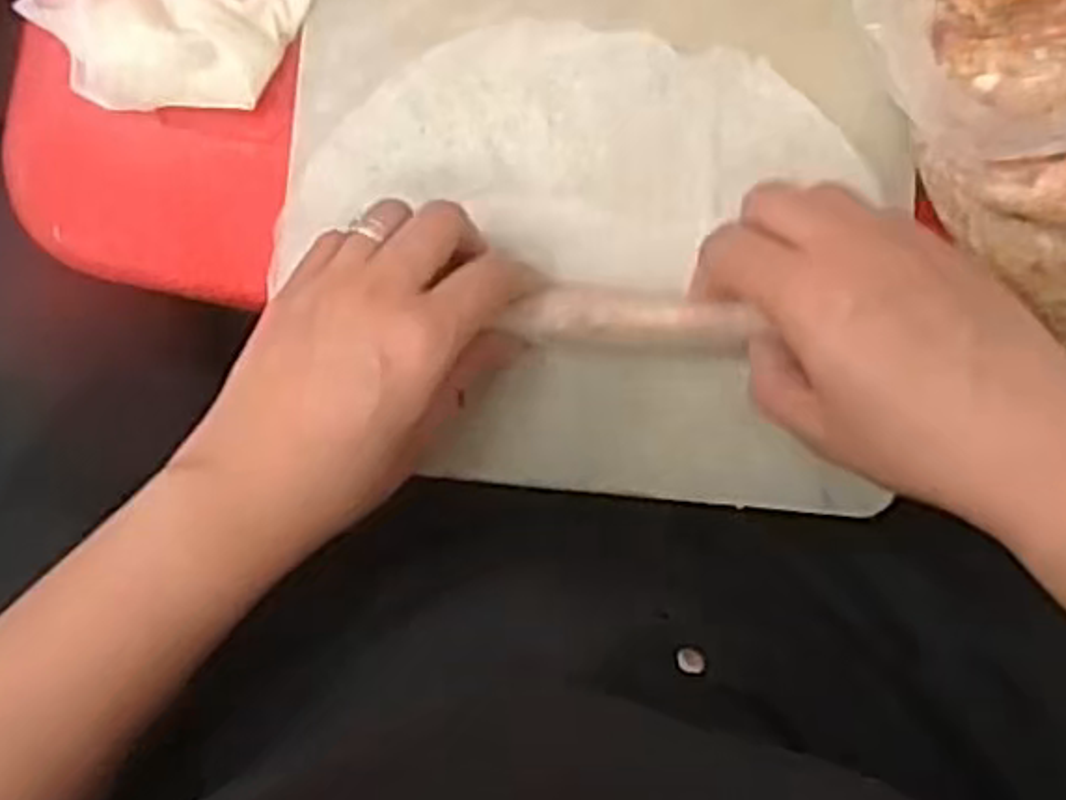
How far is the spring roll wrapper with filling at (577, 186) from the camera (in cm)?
48.6
